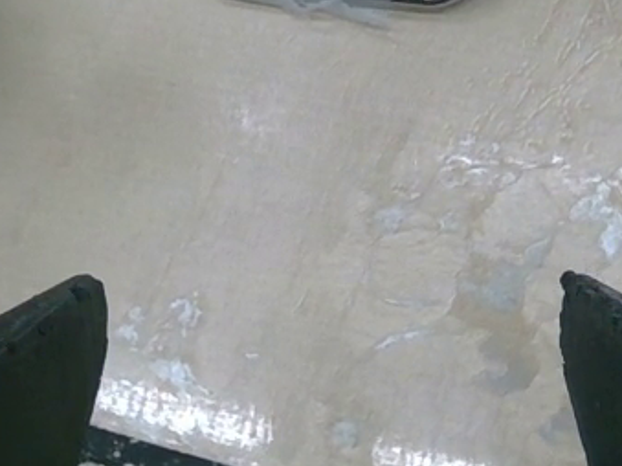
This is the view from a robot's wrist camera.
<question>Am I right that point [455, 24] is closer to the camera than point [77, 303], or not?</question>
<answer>No.</answer>
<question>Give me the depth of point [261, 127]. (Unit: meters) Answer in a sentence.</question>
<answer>From the viewpoint of this photo, point [261, 127] is 0.306 metres away.</answer>
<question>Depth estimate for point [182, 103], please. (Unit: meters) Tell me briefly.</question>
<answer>The camera's distance to point [182, 103] comes out to 0.314 metres.</answer>
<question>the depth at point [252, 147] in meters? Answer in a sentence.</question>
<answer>From the look of it, point [252, 147] is 0.307 metres from the camera.</answer>
